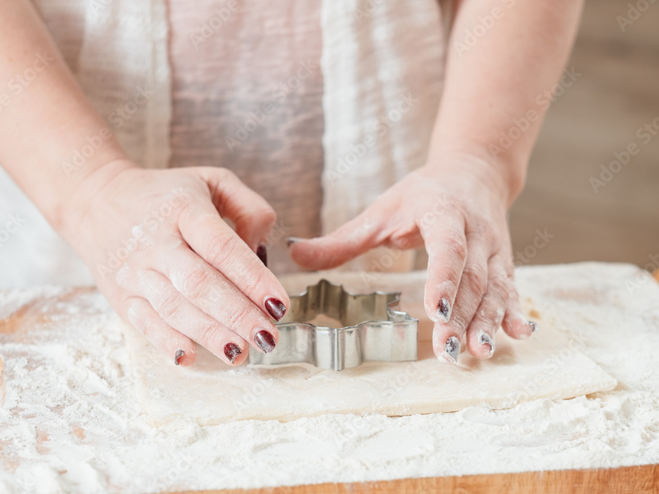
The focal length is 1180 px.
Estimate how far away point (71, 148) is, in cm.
73.7
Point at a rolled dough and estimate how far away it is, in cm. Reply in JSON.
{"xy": [371, 382], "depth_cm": 67.6}
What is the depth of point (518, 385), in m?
0.671
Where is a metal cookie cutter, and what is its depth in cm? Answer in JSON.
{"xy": [346, 340], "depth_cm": 68.2}
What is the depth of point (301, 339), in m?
0.685
